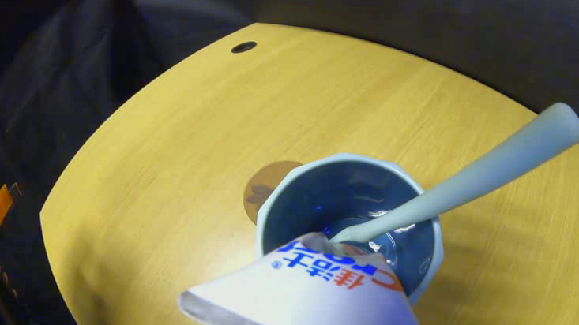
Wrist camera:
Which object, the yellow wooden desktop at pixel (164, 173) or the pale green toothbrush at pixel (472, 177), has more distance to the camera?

the yellow wooden desktop

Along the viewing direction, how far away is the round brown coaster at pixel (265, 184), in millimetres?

268 millimetres

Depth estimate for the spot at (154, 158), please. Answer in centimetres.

35.0 centimetres

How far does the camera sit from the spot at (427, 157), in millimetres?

250 millimetres

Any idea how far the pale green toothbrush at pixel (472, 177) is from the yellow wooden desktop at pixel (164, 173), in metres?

0.346 metres

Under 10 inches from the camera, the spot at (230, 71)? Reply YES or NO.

NO

